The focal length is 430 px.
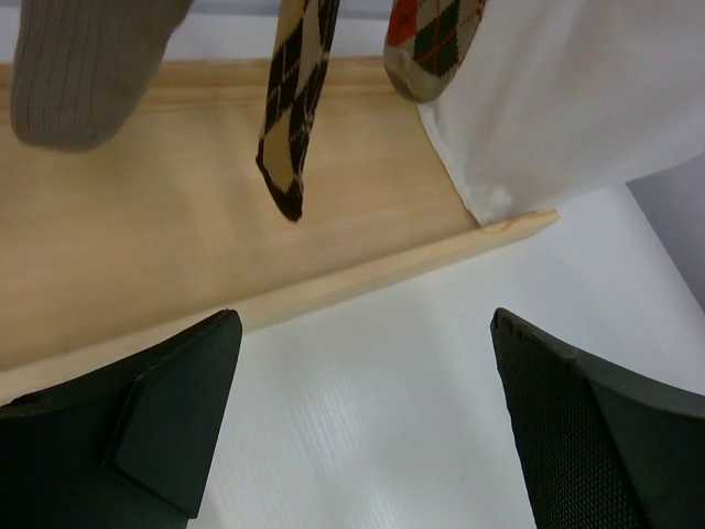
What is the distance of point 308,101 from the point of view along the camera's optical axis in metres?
0.197

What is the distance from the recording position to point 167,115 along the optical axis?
39.4cm

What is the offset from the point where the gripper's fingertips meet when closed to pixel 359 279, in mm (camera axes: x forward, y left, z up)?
(207, 0, 7)

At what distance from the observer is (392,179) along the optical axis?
18.64 inches

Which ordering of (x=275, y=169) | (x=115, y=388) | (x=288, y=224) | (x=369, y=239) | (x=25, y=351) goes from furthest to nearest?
1. (x=369, y=239)
2. (x=288, y=224)
3. (x=25, y=351)
4. (x=275, y=169)
5. (x=115, y=388)

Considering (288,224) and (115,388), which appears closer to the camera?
(115,388)

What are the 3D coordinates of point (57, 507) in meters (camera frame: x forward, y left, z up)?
(0.068, 0.048, -0.038)

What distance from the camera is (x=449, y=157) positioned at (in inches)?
20.27

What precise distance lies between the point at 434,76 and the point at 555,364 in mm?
267

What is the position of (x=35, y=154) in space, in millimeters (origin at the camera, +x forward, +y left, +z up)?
(336, 255, 87)

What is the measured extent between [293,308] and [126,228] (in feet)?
0.491

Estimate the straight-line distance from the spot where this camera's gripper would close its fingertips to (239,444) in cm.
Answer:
22.7

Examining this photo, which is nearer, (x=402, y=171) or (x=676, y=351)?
(x=402, y=171)

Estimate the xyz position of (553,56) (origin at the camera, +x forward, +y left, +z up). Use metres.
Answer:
(0.399, -0.183, 0.195)

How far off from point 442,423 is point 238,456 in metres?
0.182

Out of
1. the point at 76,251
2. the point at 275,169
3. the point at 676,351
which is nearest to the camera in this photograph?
the point at 275,169

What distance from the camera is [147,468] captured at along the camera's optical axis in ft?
0.291

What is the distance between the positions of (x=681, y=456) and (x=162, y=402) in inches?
3.77

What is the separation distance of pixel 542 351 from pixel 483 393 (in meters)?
0.341

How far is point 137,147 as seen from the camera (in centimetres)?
37.2

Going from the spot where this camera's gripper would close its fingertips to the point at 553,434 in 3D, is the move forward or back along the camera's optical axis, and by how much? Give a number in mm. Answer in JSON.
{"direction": "back", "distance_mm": 49}

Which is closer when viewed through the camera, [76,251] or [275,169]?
[275,169]

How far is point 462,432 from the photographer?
1.304 feet

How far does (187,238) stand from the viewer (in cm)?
36.0

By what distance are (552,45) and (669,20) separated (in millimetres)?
93

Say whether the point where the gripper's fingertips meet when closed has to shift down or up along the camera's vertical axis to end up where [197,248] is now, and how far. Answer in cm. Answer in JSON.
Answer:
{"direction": "up", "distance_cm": 3.3}

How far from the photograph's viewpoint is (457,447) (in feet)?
1.279
